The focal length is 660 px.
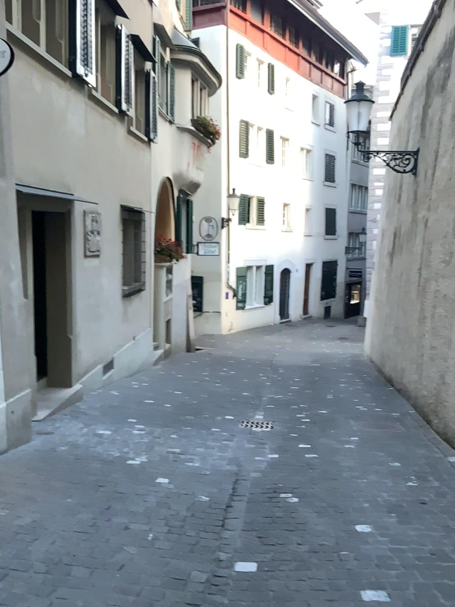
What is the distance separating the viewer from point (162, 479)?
4.47 meters

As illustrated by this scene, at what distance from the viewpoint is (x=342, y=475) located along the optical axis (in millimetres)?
4589

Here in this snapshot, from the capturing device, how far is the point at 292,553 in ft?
10.6

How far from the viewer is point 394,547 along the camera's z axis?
10.8 ft

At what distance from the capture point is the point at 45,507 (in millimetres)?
3749

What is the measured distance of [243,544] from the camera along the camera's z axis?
3362 millimetres

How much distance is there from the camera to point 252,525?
11.9ft

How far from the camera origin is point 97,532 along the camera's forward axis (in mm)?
3427

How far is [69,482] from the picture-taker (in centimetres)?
424
